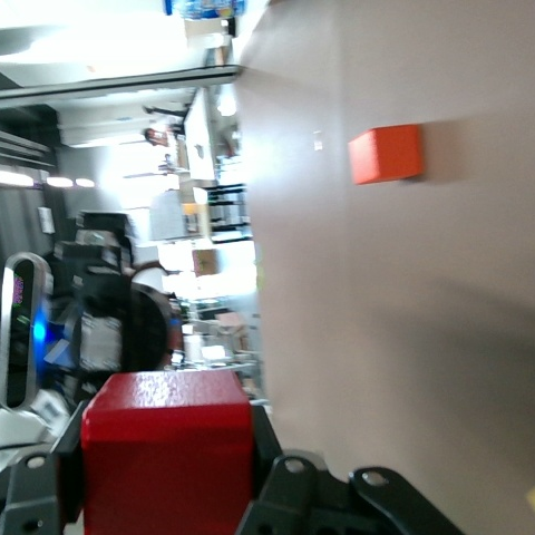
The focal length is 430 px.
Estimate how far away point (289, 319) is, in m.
1.009
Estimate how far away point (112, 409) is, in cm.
12.8
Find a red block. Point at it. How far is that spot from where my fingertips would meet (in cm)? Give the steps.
Where the fingertips would meet: at (177, 426), depth ~ 16.4 cm
Red block: at (166, 435), depth ~ 12.4 cm
Forward = object depth - fingertip depth = 12.4 - 16.4 = -4.0 cm
Right of the fingertips ~ 0.0 cm
Down from the fingertips ~ -1.2 cm
Straight-line distance = sqrt(forward**2 + right**2 + down**2) = sqrt((-4.0)**2 + 0.0**2 + (-1.2)**2) = 4.2 cm
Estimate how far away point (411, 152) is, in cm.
41.4
